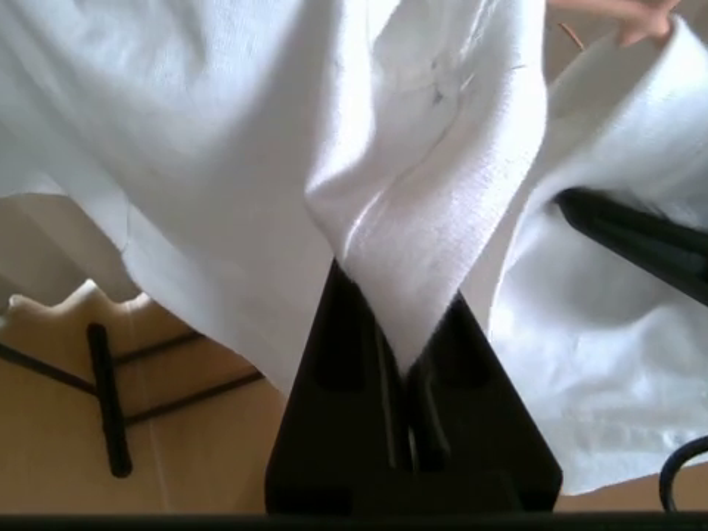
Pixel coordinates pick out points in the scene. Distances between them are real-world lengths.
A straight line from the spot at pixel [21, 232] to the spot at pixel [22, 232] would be 0.3 centimetres long.
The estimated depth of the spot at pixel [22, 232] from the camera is 95.2 centimetres.
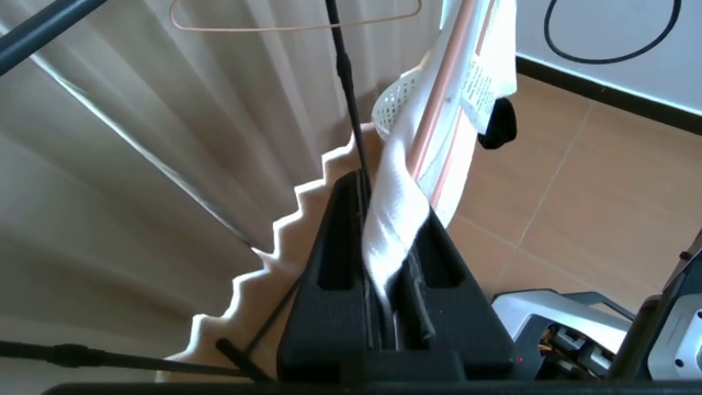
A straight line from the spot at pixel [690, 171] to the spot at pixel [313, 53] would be 144.7 centimetres long.
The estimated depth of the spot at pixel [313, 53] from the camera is 106.1 centimetres.
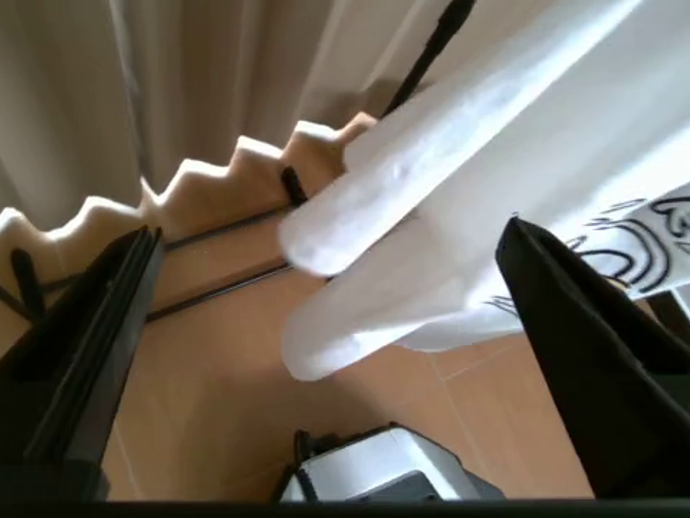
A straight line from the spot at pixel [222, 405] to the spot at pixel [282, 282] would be 35.6 centimetres long.
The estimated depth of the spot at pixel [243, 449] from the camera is 109.3 centimetres.
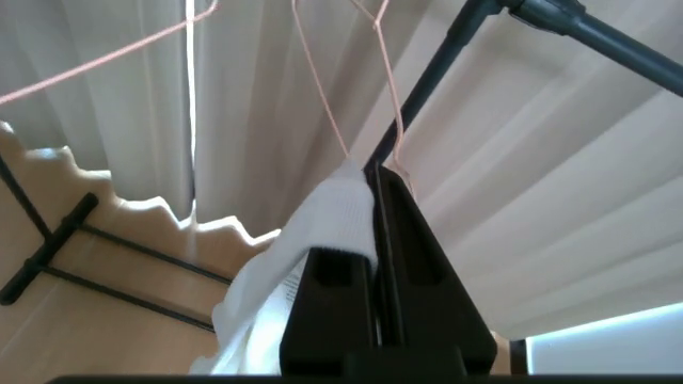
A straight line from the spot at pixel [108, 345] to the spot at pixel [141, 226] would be 38.1 centimetres long.
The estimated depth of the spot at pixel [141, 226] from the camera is 118.6 centimetres.
